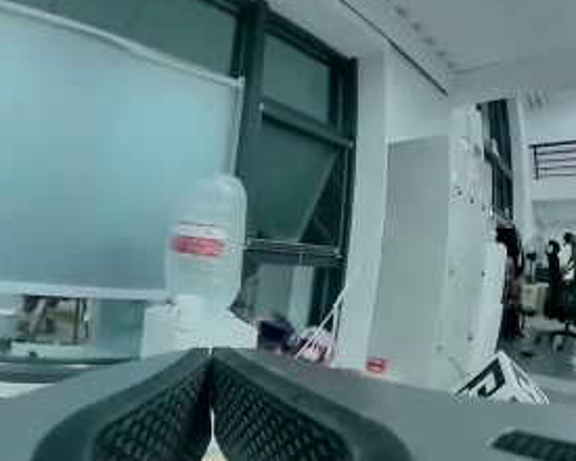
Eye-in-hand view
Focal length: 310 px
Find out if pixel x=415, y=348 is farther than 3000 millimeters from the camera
No.
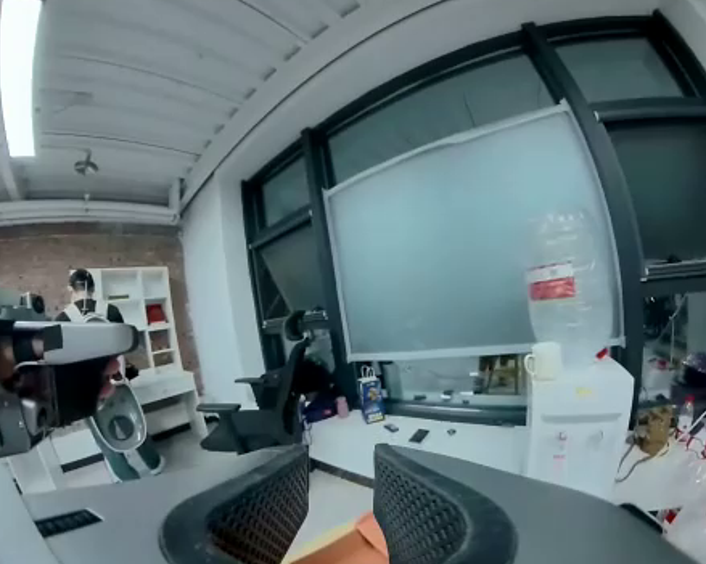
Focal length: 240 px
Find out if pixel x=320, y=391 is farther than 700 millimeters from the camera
Yes.
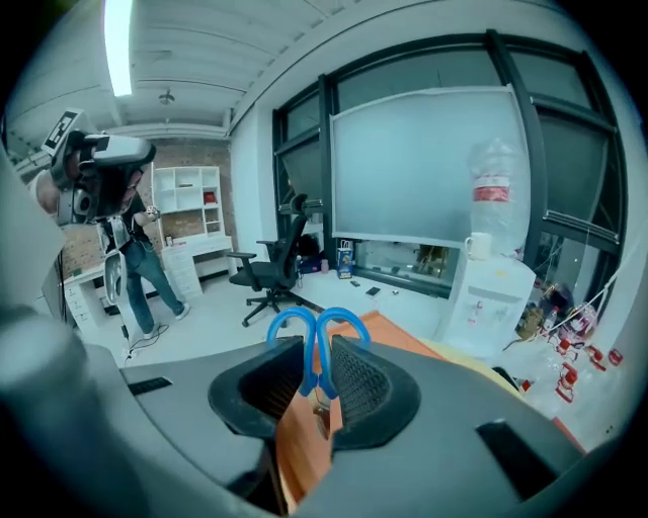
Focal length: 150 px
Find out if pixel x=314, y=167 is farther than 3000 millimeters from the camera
No.
